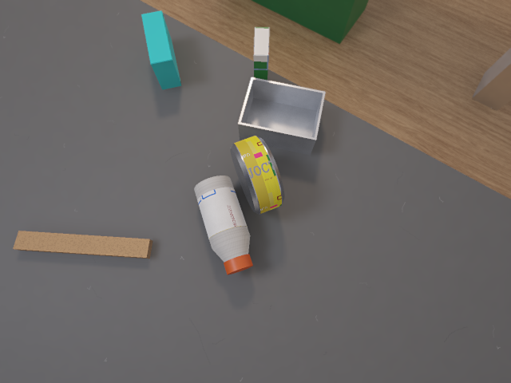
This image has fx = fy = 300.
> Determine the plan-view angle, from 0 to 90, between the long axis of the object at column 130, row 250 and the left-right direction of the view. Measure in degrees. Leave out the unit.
4
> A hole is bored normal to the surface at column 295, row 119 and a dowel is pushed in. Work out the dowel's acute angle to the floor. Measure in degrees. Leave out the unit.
90
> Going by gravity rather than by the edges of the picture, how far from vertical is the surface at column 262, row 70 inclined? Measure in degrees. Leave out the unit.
0
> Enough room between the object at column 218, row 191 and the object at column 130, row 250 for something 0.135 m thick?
no
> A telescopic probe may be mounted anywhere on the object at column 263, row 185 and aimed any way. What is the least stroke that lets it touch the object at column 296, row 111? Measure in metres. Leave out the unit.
0.018
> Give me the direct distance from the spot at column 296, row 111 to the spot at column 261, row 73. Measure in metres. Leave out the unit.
0.071
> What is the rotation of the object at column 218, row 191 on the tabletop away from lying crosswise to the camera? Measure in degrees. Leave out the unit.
71
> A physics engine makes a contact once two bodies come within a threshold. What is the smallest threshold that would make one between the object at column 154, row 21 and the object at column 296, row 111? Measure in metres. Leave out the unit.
0.102
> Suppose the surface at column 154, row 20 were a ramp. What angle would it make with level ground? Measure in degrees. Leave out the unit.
0
